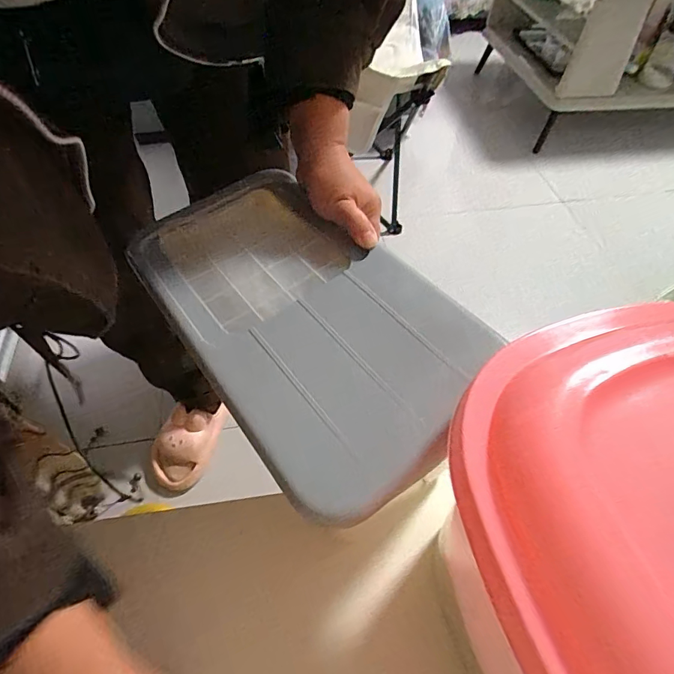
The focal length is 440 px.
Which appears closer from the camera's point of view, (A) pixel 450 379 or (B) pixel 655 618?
(B) pixel 655 618

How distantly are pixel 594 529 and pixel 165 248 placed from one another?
1.289ft

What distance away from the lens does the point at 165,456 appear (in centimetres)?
83.0

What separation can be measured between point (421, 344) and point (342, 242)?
0.419 feet

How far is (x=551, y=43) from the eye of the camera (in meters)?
1.551

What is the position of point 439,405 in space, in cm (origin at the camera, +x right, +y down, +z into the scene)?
(6.6, 4.4, 29.0)

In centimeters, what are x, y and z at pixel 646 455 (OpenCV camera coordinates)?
(14.7, 5.6, 21.8)

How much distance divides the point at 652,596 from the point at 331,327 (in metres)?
0.233

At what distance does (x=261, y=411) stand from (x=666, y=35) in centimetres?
202.8

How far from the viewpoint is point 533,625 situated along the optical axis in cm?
17.7

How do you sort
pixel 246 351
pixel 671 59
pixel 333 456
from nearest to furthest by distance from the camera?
1. pixel 333 456
2. pixel 246 351
3. pixel 671 59

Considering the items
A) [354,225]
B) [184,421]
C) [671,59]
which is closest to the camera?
[354,225]

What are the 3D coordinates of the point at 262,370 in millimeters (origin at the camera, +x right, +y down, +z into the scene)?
(-55, 24, 318)

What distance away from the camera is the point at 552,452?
8.61 inches

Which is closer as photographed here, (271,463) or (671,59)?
(271,463)

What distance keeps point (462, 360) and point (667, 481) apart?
0.128 metres

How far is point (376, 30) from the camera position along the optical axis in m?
0.378

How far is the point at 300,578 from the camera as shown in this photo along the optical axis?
0.412 m

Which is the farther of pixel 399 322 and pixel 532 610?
pixel 399 322

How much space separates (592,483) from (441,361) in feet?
0.406

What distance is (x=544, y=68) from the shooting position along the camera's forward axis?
1.596 meters

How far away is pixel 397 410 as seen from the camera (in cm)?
29.4

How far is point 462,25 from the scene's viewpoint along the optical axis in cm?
214.1
